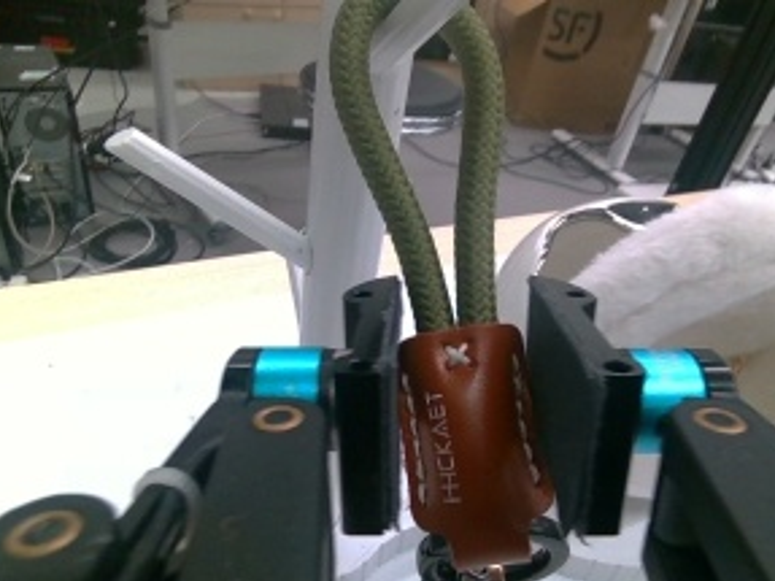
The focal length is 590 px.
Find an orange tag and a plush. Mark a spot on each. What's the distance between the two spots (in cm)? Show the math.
Orange tag: pixel (473, 466), depth: about 9.0 cm
Plush: pixel (735, 266), depth: about 18.1 cm
Difference across the image: about 9.9 cm
Depth difference = 18.1 - 9.0 = 9.1 cm
Straight-line distance = sqrt(difference across the image^2 + depth difference^2) = sqrt(9.9^2 + 9.1^2) = 13.4 cm
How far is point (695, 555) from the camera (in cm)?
7.1
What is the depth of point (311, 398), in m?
0.08
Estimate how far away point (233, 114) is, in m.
2.17
